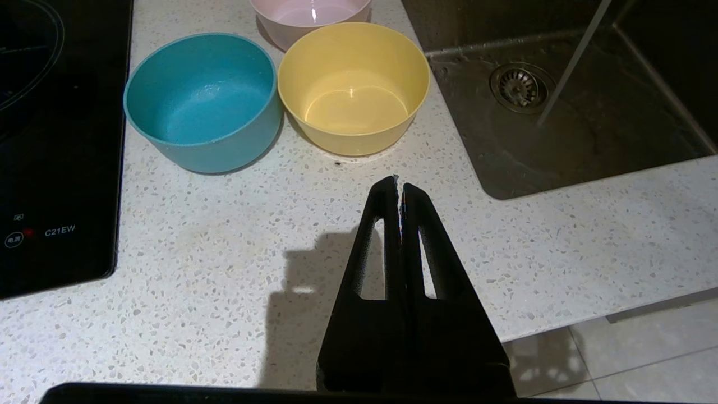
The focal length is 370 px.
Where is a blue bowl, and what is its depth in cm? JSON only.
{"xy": [203, 104], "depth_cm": 33.4}
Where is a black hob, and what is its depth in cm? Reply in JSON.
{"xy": [63, 35], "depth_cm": 37.8}
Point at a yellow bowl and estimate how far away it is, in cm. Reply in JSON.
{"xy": [355, 72], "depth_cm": 33.9}
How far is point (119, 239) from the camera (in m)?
0.285
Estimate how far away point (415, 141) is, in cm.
32.0
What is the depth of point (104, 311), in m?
0.260
